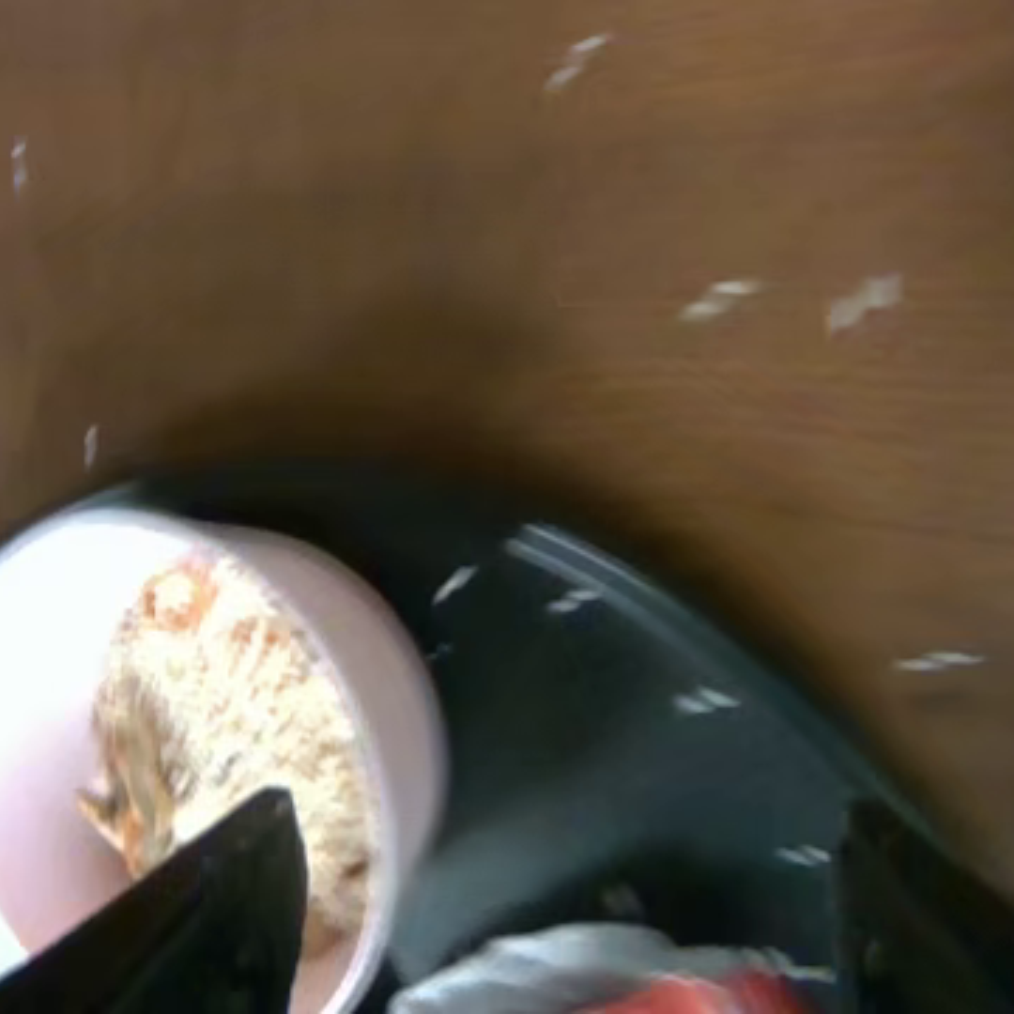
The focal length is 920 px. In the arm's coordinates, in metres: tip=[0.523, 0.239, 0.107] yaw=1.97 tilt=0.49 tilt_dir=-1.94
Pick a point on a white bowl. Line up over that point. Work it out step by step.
White bowl: pixel (49, 601)
Spot straight below the gripper: (733, 631)
Gap right in the picture ≈ -0.152 m
Gap up in the picture ≈ 0.001 m
Picture right, in the arm's axes = (cos(yaw), sin(yaw)) = (cos(1.97), sin(1.97)) = (-0.389, 0.921)
Picture up, in the arm's axes = (-sin(yaw), cos(yaw)) = (-0.921, -0.389)
Move = gap right × picture right + gap up × picture up = -0.152 × (-0.389, 0.921) + 0.001 × (-0.921, -0.389) = (0.058, -0.140) m
Target = tip + move = (0.523, 0.239) + (0.058, -0.140) = (0.581, 0.099) m
Distance to move = √(0.058² + (-0.140)²) = 0.152 m
Lined up already (within 0.02 m)? 0.152 ≥ 0.02, so no
